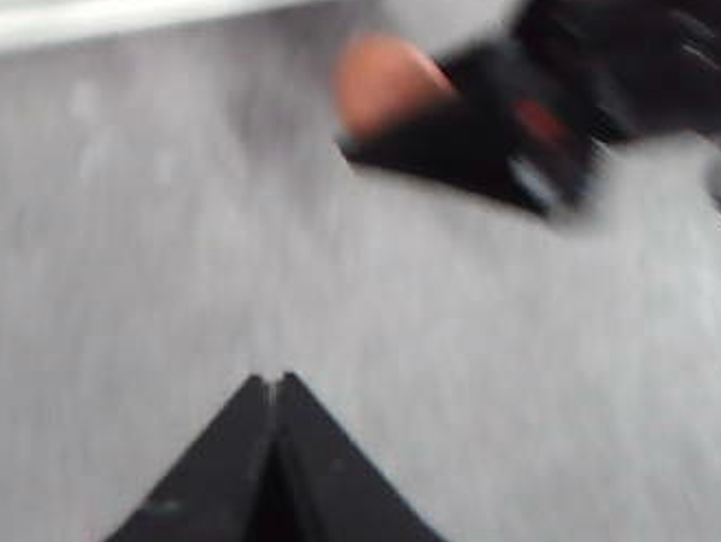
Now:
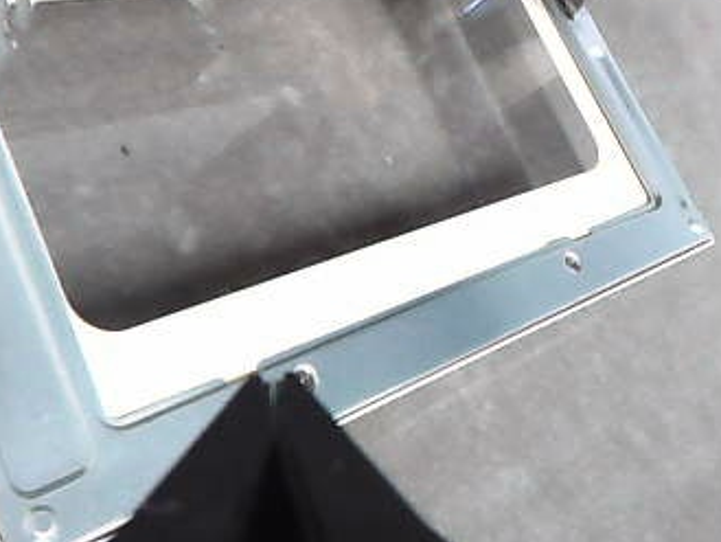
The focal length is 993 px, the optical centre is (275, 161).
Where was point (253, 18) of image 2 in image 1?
[128, 103]
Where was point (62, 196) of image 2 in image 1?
out of view
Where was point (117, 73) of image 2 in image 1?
[6, 159]
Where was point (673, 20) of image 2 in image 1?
hidden
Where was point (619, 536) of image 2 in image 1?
[480, 511]
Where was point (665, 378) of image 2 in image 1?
[524, 374]
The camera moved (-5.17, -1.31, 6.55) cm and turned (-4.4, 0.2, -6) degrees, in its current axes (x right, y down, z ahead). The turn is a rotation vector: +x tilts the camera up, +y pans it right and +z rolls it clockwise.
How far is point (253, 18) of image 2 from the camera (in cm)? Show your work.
In image 1: (128, 103)
Lens distortion: small
Without the rotation = (128, 103) rotated by (4.4, -0.2, 6) degrees = (134, 11)
Disparity in x = 134 - 253 = -119 px
Pixels from centre = 134 - 275 = -141 px
Depth = (focal length * move right - pixels from centre * move ahead) / disparity = (993 * (-5.17) - (-141) * 6.55) / (-119) = (-5133.81 - (-923.55)) / (-119) = -4210.26 / (-119) = 35.4 cm
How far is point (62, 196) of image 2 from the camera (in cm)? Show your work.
In image 1: out of view, so can't triangulate
Estimated depth ≈ 28.3 cm
